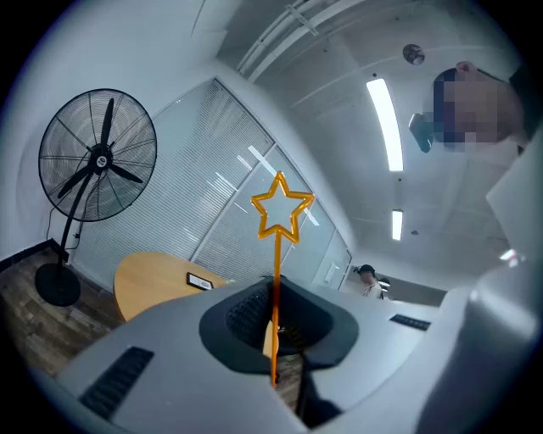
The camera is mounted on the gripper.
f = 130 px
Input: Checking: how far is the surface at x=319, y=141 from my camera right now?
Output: 2.02 m
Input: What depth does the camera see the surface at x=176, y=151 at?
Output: 0.89 m
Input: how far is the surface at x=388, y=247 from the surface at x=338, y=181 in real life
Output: 2.80 m
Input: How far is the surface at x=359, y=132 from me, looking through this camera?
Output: 1.59 m
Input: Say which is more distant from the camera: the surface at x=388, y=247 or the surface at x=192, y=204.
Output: the surface at x=388, y=247
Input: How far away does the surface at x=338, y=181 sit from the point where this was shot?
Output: 2.48 m
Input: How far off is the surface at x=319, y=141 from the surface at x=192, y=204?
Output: 2.22 m
